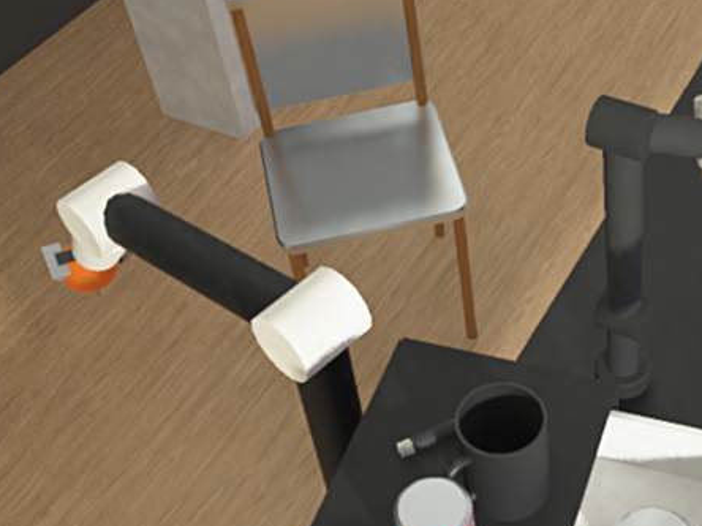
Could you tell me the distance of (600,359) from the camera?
1757 millimetres

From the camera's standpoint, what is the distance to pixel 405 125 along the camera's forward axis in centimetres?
288.7

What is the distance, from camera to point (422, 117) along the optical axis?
2.898 meters

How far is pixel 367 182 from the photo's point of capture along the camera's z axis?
2.766m

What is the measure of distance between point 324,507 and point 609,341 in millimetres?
686

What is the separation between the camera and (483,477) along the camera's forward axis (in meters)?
1.060

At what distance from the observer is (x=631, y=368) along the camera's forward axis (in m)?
1.716

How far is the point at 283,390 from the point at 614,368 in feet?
4.509

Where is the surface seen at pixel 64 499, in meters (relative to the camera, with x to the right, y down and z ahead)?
(-0.667, 0.557, 2.846)

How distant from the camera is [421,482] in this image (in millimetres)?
1006

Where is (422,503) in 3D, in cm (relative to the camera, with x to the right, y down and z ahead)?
(6.0, 20.3, 99.2)

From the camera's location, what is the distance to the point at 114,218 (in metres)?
1.403

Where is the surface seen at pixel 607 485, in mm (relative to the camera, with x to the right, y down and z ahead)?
(274, 239, 1239)

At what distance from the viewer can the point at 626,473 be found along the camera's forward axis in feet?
4.087
